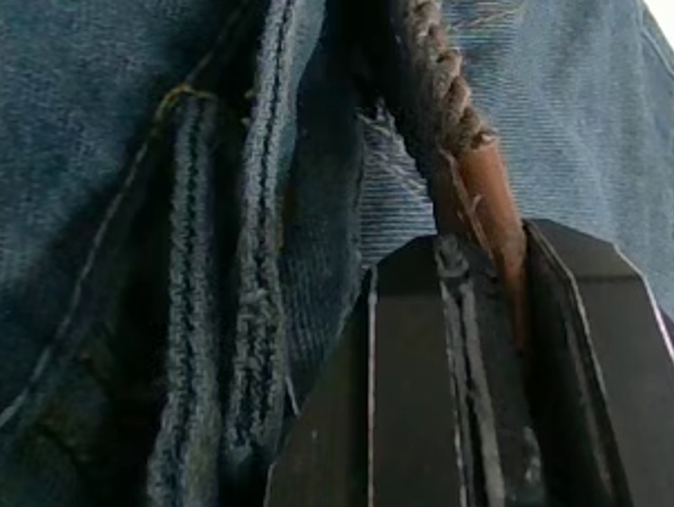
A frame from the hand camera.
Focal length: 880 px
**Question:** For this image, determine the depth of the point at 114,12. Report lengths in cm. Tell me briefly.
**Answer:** The depth of the point at 114,12 is 9.5 centimetres.

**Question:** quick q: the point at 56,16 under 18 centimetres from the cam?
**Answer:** Yes.

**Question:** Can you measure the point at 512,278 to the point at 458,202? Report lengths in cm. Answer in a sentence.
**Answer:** The vector from the point at 512,278 to the point at 458,202 has a length of 1.1 centimetres.

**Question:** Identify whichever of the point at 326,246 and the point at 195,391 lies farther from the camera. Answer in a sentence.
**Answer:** For the point at 326,246 versus the point at 195,391, the deeper object is the point at 326,246.

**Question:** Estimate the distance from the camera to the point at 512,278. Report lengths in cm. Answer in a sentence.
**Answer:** The distance from the camera to the point at 512,278 is 8.2 centimetres.

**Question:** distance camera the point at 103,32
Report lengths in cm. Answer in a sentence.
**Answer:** Seen from the camera, the point at 103,32 lies at a depth of 9.4 centimetres.

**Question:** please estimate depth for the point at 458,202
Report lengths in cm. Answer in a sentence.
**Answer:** From the look of it, the point at 458,202 is 8.9 centimetres from the camera.

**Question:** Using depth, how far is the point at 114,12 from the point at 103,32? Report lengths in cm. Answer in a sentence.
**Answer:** The real-world distance between the point at 114,12 and the point at 103,32 is approximately 0.3 centimetres.

